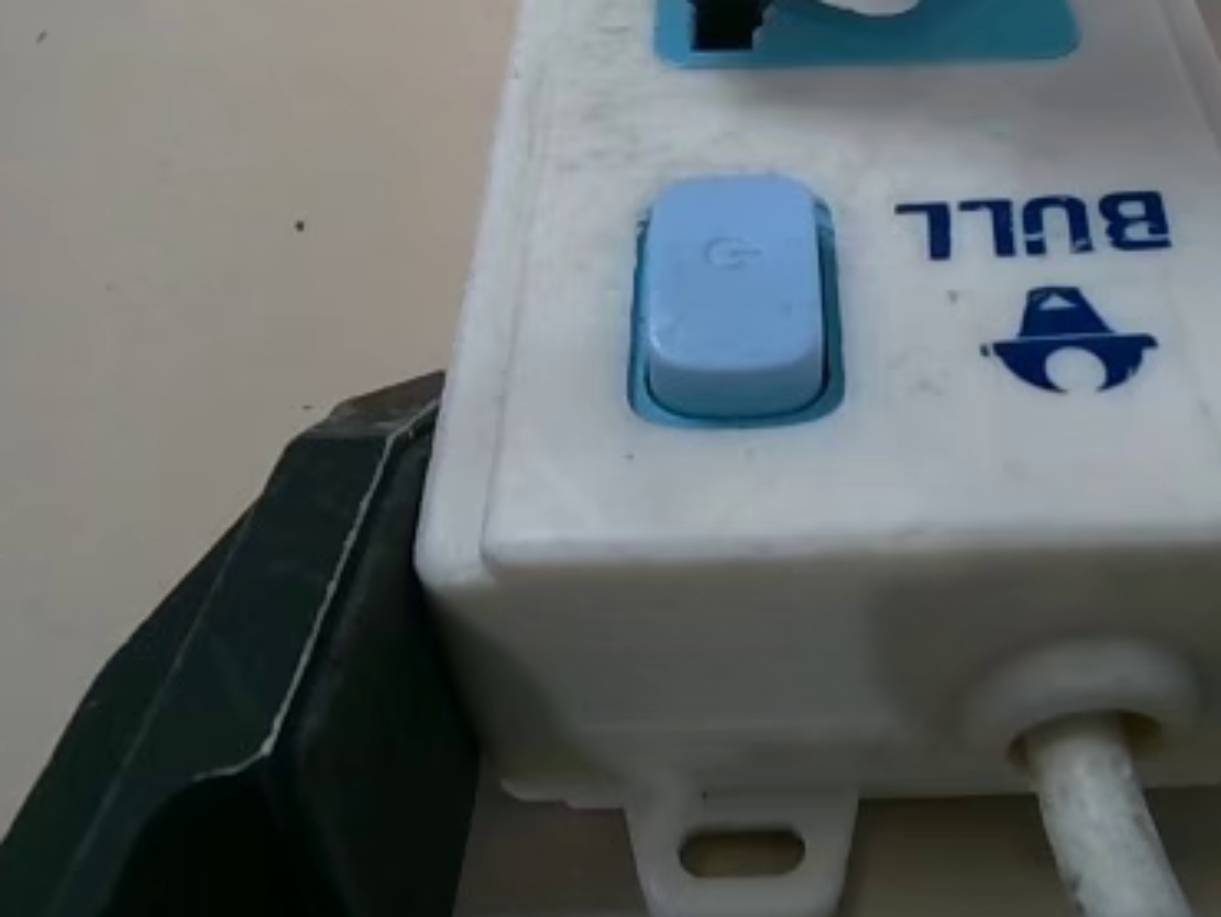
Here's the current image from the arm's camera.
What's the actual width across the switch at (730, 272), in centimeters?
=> 1.1 cm
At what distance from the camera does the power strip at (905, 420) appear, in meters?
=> 0.074 m
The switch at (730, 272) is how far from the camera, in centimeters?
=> 7.8 cm
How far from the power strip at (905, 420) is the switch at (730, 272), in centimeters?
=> 1.4 cm
